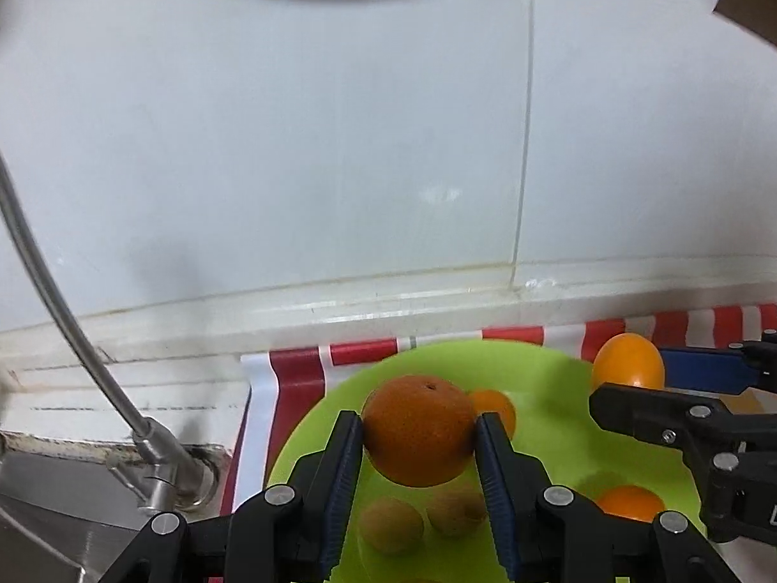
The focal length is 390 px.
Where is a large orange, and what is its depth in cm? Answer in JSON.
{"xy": [417, 420], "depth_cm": 11.2}
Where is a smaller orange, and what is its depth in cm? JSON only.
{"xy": [626, 501], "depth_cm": 13.6}
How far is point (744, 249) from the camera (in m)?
0.251
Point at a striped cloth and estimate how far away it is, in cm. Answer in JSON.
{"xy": [275, 377], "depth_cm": 24.0}
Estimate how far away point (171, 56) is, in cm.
13.1
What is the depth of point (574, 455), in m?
0.194
